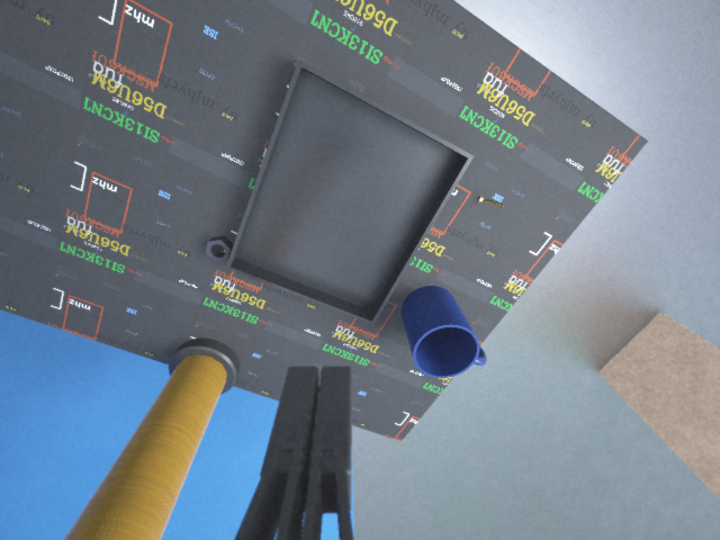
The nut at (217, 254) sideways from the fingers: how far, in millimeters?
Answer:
Left: 150 mm.
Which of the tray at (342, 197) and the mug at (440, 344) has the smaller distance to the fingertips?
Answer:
The tray.
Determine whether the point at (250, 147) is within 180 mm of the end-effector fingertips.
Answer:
Nope.
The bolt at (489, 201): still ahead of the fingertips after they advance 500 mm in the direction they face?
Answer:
Nope.
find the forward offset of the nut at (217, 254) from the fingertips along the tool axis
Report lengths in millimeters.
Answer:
Approx. 290 mm.
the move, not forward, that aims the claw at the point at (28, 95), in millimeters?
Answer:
Left: 302 mm, up: 102 mm.
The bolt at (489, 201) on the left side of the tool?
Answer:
Nope.
